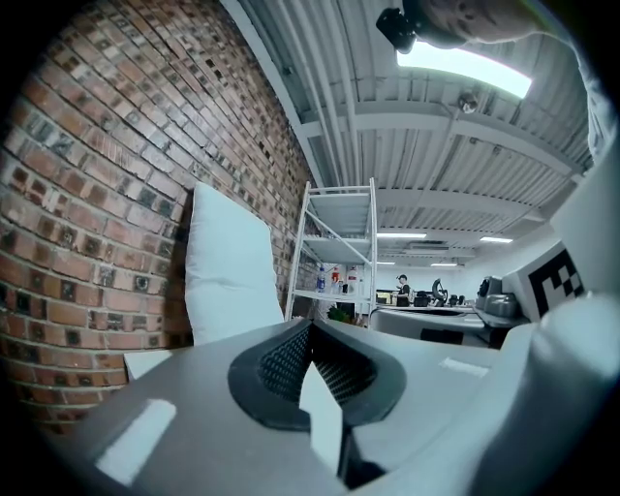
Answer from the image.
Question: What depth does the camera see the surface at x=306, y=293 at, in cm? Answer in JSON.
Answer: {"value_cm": 101.9}

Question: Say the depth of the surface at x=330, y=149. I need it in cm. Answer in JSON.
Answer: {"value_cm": 147.5}

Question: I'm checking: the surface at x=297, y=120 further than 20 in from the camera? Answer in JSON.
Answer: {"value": true}

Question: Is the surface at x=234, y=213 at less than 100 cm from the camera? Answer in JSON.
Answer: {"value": true}

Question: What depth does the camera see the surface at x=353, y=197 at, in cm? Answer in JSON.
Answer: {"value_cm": 120.6}

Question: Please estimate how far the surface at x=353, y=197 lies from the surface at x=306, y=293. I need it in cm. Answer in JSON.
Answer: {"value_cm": 88.7}

